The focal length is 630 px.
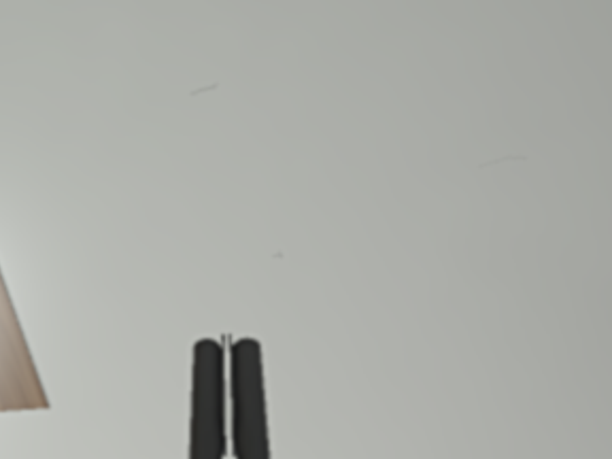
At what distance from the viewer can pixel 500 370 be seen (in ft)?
1.094

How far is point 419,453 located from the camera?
0.364 m

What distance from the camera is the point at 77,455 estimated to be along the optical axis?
0.339 metres

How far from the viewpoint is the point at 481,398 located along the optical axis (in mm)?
343

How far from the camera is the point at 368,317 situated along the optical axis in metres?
0.305

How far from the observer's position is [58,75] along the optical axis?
222 millimetres
